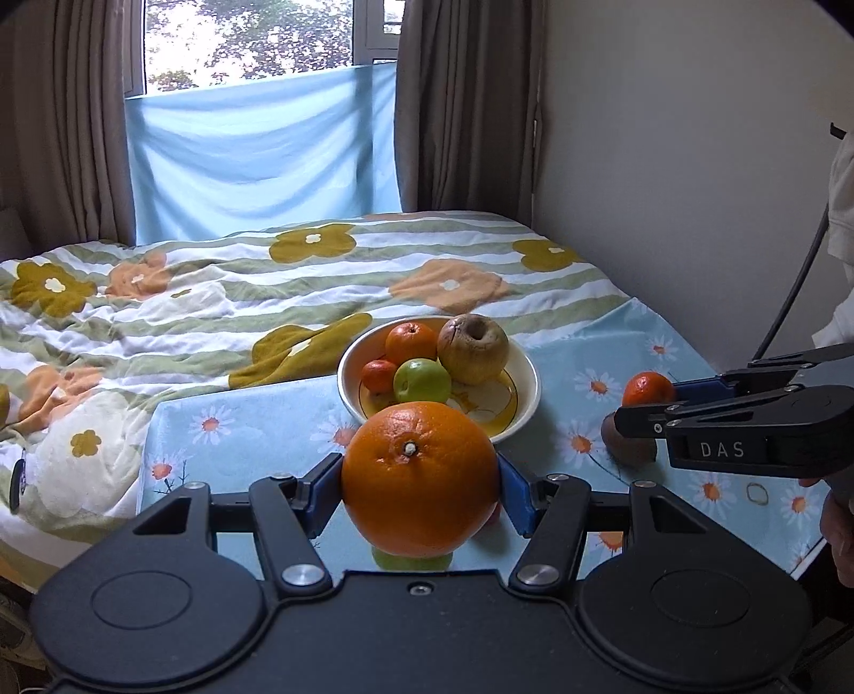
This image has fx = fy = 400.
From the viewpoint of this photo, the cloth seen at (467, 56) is 44.9 in away.
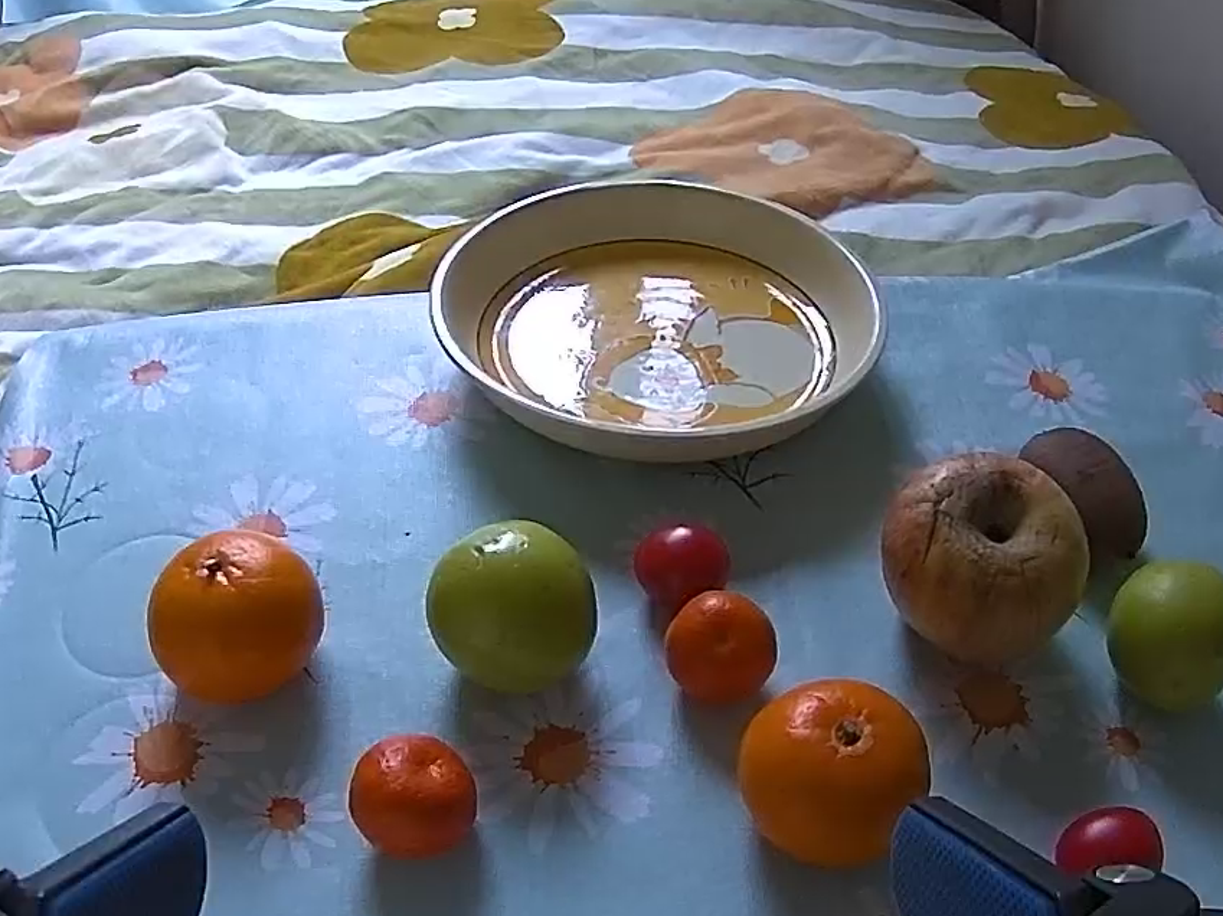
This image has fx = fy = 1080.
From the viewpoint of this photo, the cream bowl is 19.5 in away.
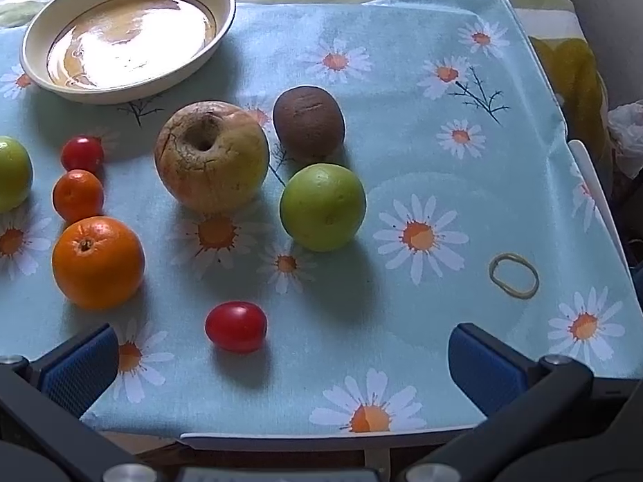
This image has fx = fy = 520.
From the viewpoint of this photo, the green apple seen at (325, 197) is 11.8 in away.
